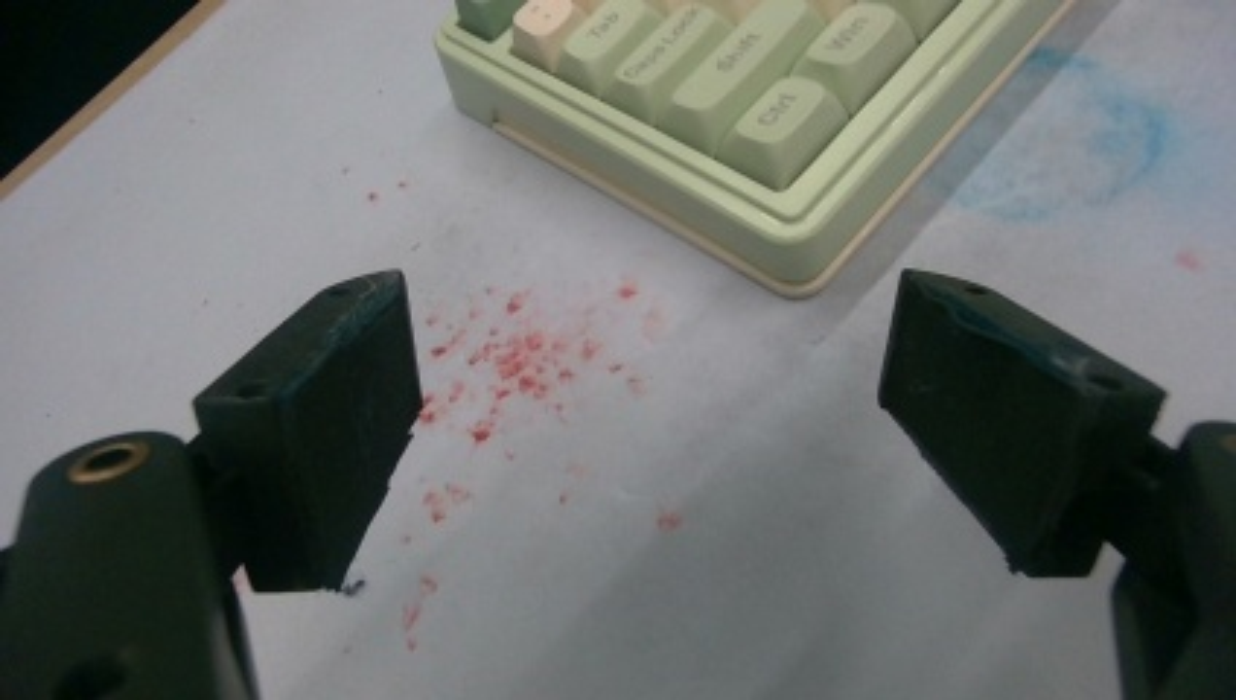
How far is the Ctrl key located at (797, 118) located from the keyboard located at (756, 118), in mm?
The distance from the Ctrl key located at (797, 118) to the keyboard located at (756, 118) is 8 mm.
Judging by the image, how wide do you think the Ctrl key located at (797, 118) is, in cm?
To fit around the Ctrl key located at (797, 118), the fingers should spread 2.2 cm.
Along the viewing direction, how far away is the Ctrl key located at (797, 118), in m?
The Ctrl key located at (797, 118) lies at roughly 0.127 m from the camera.
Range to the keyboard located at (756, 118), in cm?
Measured from the camera, the keyboard located at (756, 118) is 13.1 cm away.
